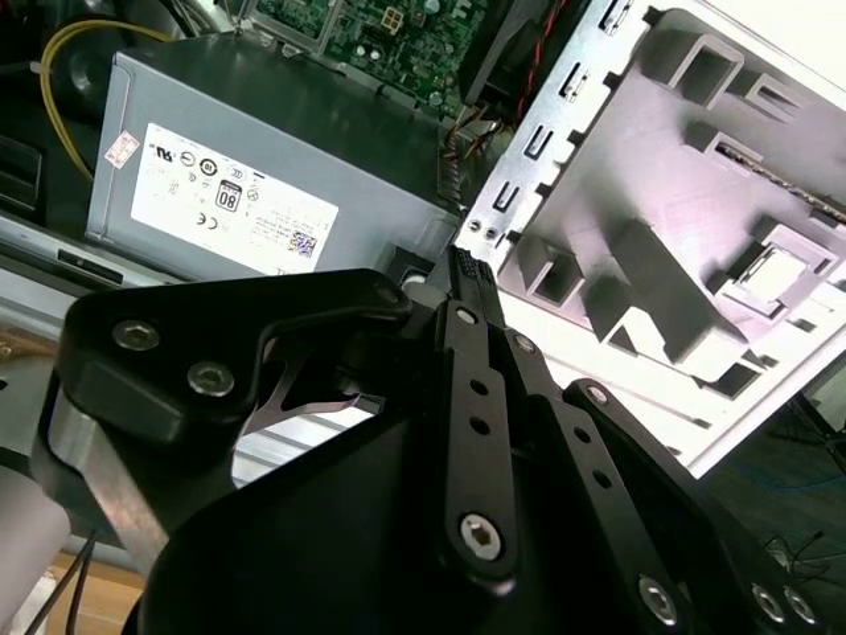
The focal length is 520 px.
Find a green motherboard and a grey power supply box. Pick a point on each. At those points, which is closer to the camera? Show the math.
Green motherboard: at (410, 45), depth ≈ 30.3 cm
Grey power supply box: at (247, 162), depth ≈ 20.2 cm
Comparison: 20.2 < 30.3
Closer: grey power supply box
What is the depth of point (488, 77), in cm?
18.1
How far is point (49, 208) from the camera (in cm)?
22.7
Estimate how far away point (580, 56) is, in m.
0.164
